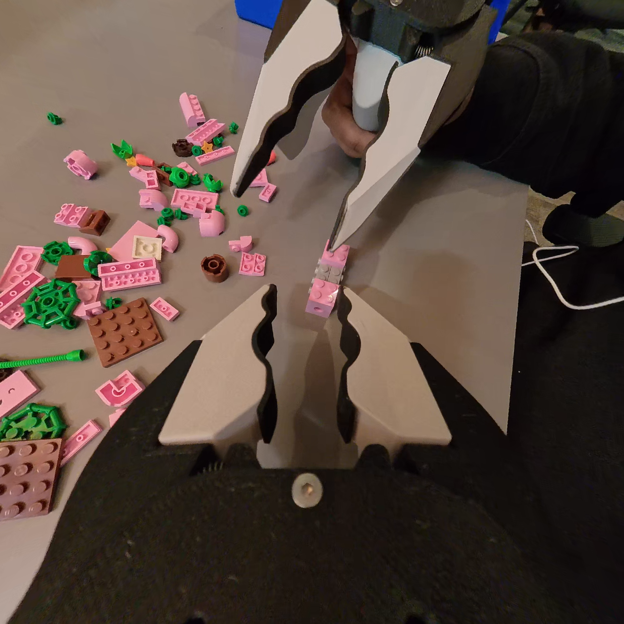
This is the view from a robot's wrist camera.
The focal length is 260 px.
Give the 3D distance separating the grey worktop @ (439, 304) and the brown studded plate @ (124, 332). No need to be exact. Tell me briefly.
roughly 208 mm
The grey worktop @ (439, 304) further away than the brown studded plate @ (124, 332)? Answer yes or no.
yes
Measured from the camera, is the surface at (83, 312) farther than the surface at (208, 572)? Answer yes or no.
yes
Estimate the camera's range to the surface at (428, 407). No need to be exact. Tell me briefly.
71 mm or so.
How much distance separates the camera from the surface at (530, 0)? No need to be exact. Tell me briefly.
That's 1966 mm.
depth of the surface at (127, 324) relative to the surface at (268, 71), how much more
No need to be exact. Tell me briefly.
25 mm farther.
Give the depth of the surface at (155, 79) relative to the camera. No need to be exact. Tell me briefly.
I'd estimate 249 mm.
